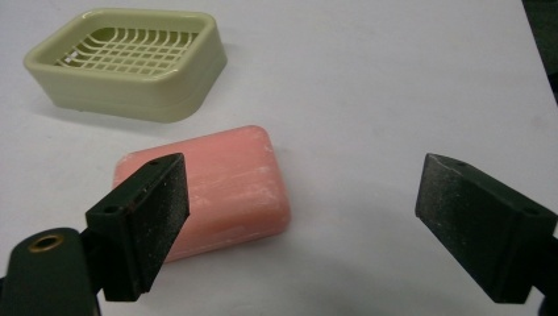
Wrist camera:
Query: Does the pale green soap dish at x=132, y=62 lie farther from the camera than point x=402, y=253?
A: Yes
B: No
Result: A: Yes
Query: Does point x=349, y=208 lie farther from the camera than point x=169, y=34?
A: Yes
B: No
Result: B: No
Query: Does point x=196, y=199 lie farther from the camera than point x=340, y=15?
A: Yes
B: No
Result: B: No
